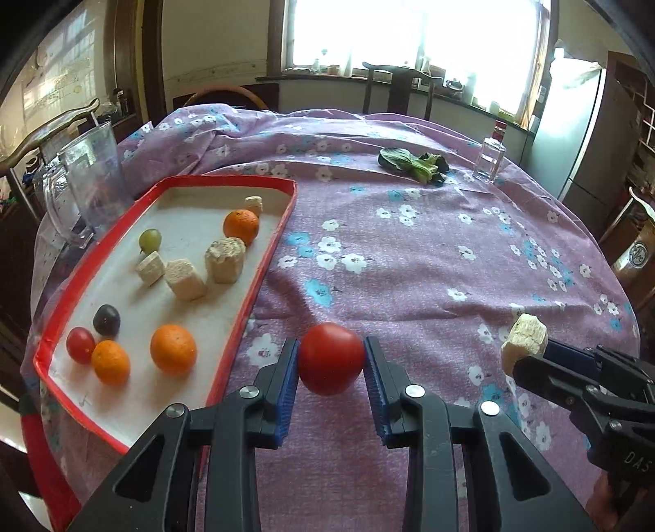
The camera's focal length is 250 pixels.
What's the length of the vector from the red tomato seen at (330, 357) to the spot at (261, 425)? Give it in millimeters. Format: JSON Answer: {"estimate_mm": 44}
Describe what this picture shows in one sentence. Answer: A black gripper holds a red tomato above a table with a purple floral cloth, next to a red-rimmed white tray of small round food items and pale chunks, while a second gripper on the right holds another pale chunk.
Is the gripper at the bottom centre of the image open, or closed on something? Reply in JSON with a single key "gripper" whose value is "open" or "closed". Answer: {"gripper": "closed"}
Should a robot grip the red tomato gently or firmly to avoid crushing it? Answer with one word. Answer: Gently
